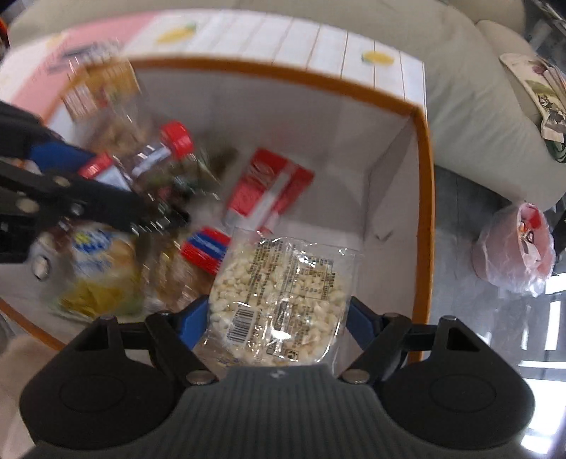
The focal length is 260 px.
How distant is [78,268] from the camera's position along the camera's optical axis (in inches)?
6.20

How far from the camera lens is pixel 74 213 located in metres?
0.08

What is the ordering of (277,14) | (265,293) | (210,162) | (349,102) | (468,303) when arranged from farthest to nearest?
(468,303) → (277,14) → (210,162) → (349,102) → (265,293)

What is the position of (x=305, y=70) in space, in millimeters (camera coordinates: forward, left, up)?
(154, -17, 114)

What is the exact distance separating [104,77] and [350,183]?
24.9 cm

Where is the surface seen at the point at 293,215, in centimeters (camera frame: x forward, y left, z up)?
(24.4, -1.3, 2.1)

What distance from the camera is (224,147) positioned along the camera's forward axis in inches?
9.31

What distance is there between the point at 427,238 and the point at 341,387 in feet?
0.37

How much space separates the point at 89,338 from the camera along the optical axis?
2.51 inches

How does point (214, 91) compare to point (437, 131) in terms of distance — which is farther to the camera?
point (437, 131)

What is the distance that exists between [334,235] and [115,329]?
20.2 cm

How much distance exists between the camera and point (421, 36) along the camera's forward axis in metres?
0.36

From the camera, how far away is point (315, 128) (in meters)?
0.21

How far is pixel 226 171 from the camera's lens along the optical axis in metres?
0.25

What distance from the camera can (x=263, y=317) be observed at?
4.79 inches

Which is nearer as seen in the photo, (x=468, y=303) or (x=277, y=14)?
(x=277, y=14)

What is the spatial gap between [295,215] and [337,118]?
9.6 centimetres

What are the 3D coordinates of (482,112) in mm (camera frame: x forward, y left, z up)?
(399, -441, 274)

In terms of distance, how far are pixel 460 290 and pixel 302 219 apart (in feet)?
2.25

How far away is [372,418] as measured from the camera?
0.04 m

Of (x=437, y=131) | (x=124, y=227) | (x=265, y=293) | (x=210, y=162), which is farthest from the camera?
(x=437, y=131)

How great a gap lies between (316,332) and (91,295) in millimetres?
171

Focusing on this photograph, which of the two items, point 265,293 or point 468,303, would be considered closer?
point 265,293
